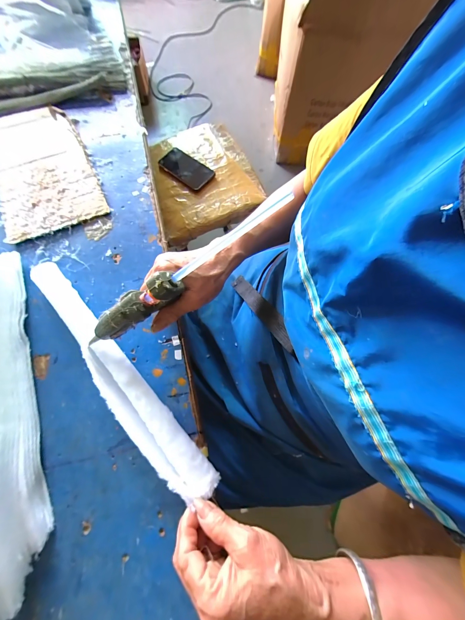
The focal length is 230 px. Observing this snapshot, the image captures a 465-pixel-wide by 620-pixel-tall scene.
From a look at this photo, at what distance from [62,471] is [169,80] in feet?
6.50

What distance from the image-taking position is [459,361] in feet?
0.46

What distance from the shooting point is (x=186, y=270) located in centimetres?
22.4

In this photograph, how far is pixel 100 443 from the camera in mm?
267

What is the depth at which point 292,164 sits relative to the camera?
1.28 meters

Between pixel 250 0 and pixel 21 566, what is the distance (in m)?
2.54

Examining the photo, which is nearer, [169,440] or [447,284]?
[447,284]

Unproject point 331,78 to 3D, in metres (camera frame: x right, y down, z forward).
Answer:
(0.362, -0.844, 0.857)

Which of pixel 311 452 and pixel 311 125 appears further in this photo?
pixel 311 125

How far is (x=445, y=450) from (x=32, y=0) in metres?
0.82

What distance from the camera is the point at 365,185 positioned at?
0.17 m

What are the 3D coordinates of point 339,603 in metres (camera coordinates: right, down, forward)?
(0.084, 0.230, 0.184)

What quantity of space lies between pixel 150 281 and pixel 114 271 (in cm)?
15.4

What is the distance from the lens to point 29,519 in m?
0.23

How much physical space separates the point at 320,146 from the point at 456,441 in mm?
302

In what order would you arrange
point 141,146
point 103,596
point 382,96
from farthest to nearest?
point 141,146 → point 103,596 → point 382,96

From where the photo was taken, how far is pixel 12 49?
0.43m

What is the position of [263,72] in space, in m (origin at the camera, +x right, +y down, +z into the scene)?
(0.180, -1.373, 1.356)

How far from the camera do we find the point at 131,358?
295 millimetres

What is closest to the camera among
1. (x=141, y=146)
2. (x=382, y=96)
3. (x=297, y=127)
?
(x=382, y=96)

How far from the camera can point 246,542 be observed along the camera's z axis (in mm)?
193

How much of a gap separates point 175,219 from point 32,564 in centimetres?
63.5

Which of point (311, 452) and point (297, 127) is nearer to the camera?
point (311, 452)
